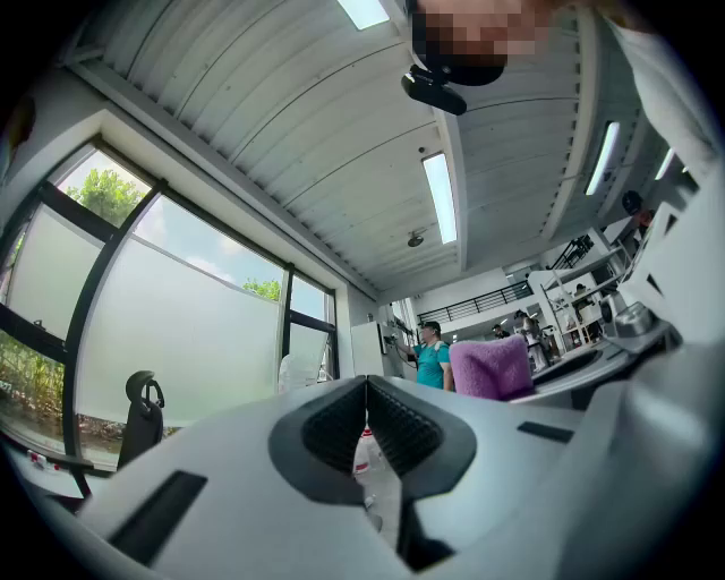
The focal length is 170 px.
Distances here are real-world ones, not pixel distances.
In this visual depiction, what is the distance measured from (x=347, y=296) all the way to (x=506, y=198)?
8.961 feet

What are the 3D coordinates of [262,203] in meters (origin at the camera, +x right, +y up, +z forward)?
(-0.981, 0.859, 1.430)

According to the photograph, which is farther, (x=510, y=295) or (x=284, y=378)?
(x=510, y=295)

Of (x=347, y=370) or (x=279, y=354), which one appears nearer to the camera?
(x=279, y=354)

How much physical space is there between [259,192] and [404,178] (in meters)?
1.489

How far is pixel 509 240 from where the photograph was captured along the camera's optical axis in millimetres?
2496

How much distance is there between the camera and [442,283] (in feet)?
10.392

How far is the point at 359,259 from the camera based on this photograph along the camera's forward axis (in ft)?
8.886

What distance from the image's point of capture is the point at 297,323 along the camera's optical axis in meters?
1.954

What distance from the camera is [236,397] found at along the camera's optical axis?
1089mm

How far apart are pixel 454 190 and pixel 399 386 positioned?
2.021 metres

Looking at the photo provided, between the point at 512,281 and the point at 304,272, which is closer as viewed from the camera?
the point at 304,272

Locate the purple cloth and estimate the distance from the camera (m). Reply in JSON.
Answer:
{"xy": [493, 368], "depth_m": 0.104}

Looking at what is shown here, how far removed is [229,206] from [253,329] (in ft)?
3.899

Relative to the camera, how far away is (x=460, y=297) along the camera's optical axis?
5.196 m

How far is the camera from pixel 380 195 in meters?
1.729

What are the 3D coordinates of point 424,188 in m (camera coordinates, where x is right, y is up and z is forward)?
(0.694, 1.144, 1.682)

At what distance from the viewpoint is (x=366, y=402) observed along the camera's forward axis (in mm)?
102
